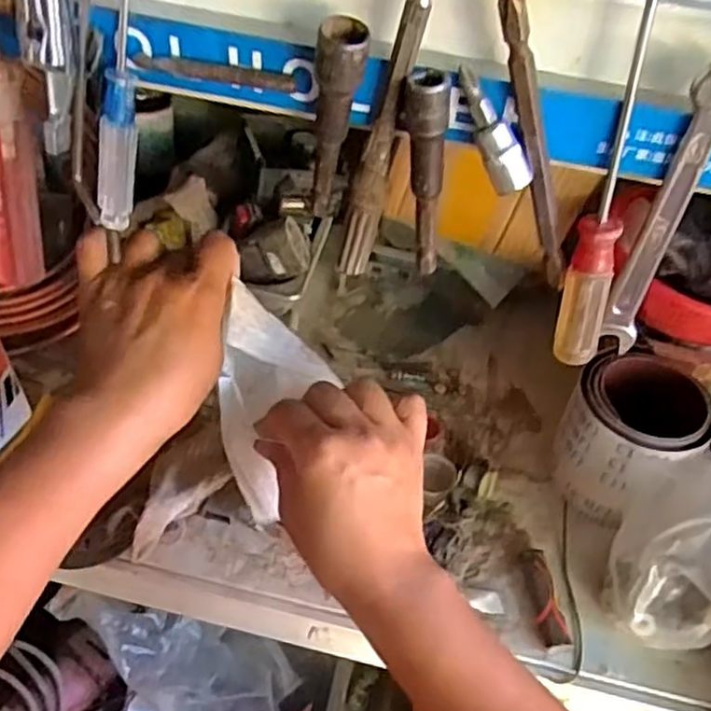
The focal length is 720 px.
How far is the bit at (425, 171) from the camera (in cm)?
22.4
